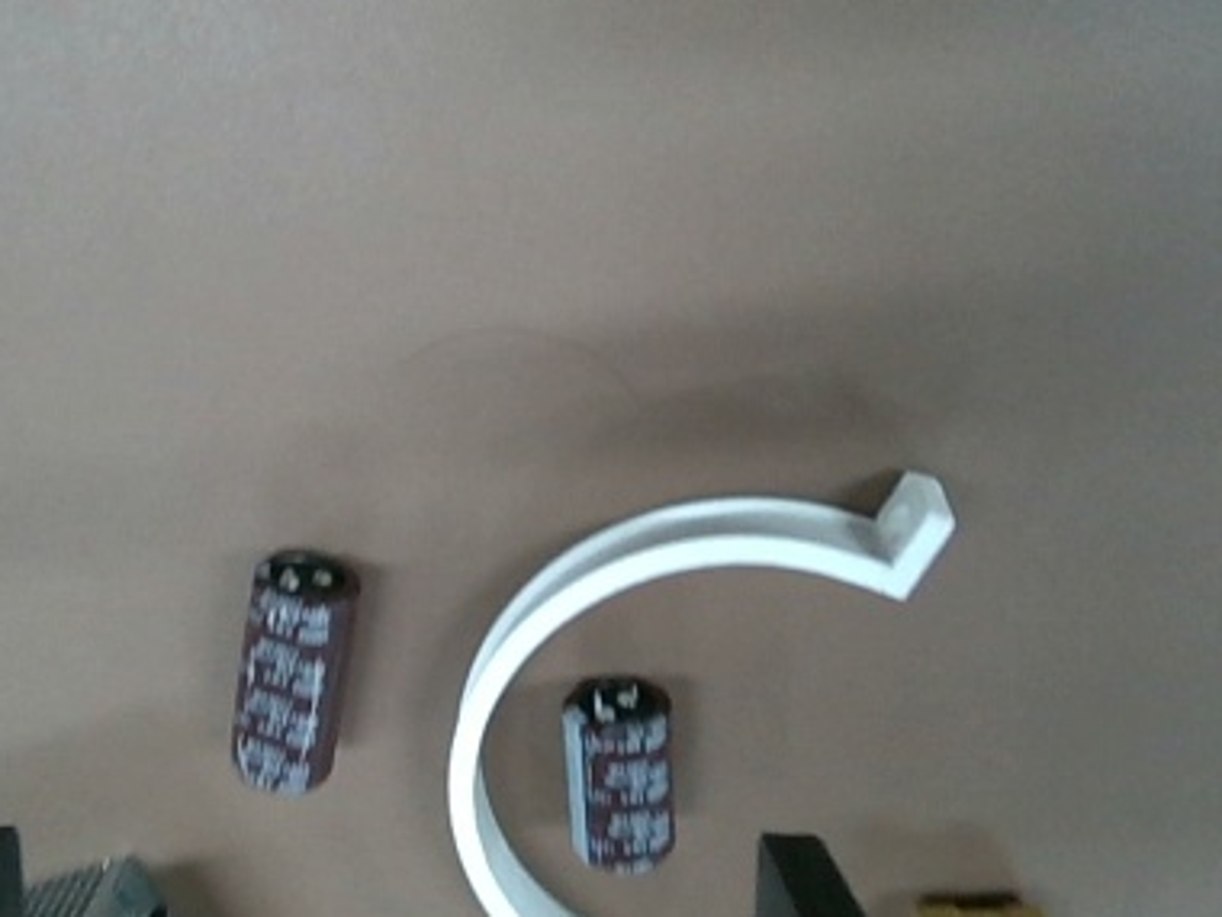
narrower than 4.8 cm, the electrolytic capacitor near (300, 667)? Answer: yes
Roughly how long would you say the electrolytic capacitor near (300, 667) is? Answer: 6.8 cm
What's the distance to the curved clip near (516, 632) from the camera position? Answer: 32.9 cm
